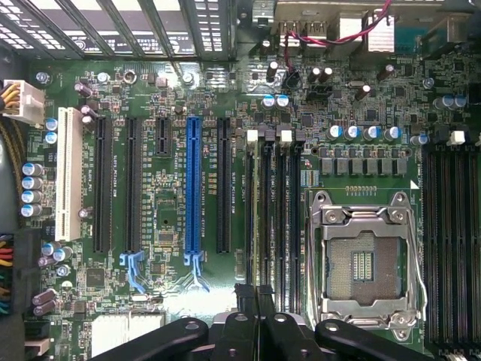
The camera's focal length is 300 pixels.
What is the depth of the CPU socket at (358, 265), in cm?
21.2
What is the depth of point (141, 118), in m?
0.21
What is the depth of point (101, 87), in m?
0.21
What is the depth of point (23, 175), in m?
0.20
